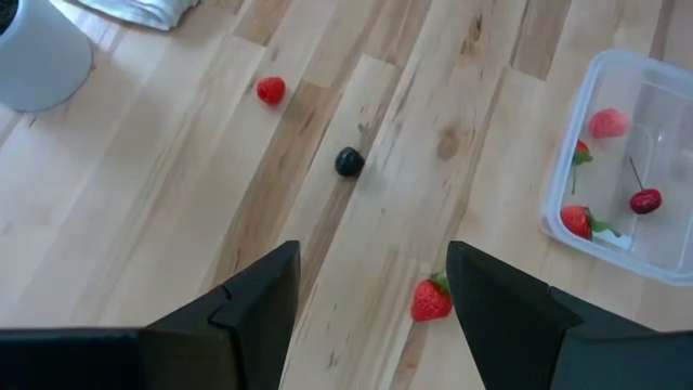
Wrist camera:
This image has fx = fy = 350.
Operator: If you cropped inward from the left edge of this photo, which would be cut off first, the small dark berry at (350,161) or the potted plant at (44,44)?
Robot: the potted plant
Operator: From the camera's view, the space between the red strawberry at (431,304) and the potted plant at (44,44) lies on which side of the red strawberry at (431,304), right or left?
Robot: left
